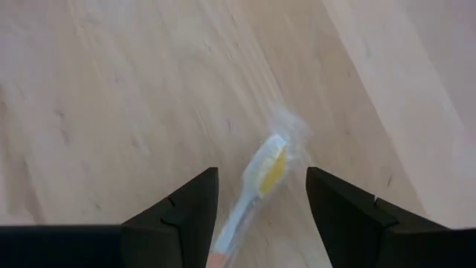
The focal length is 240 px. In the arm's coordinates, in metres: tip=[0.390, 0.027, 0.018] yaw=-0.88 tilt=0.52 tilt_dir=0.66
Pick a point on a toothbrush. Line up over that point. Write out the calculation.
Toothbrush: pixel (263, 174)
Going straight down, the gripper lands at: (258, 174)
Gap right in the picture ≈ 0.003 m
Gap up in the picture ≈ 0.000 m
Picture right, in the arm's axes = (cos(yaw), sin(yaw)) = (cos(-0.88), sin(-0.88)) = (0.637, -0.771)
Picture up, in the arm's axes = (-sin(yaw), cos(yaw)) = (0.771, 0.637)
Move = gap right × picture right + gap up × picture up = 0.003 × (0.637, -0.771) + 0.000 × (0.771, 0.637) = (0.002, -0.002) m
Goal = tip + move = (0.390, 0.027) + (0.002, -0.002) = (0.392, 0.025) m
Length of the move = √(0.002² + (-0.002)²) = 0.003 m
Lined up before the move (within 0.02 m)? 0.003 < 0.02, so yes
